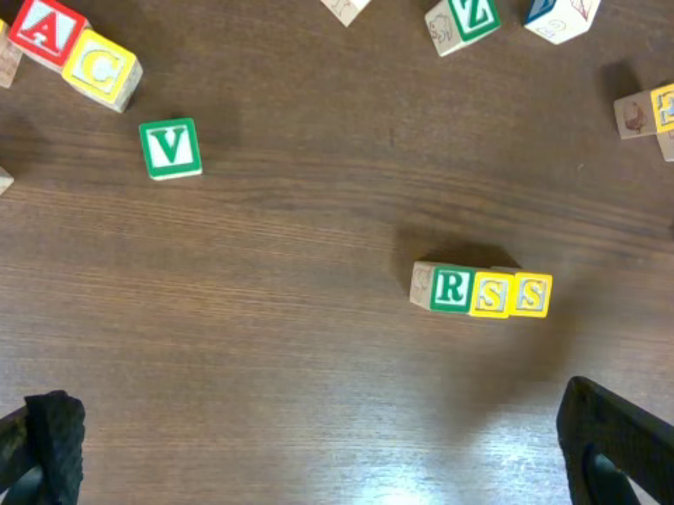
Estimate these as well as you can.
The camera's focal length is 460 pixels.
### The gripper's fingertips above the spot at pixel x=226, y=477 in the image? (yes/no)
Yes.

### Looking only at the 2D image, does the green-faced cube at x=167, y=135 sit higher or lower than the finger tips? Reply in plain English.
The green-faced cube at x=167, y=135 is higher in the 2D image.

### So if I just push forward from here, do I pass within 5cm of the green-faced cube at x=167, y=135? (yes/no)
No.

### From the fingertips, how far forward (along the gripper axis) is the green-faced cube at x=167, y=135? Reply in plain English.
Along the tool axis, the green-faced cube at x=167, y=135 sits beyond the tool tip by 189mm.

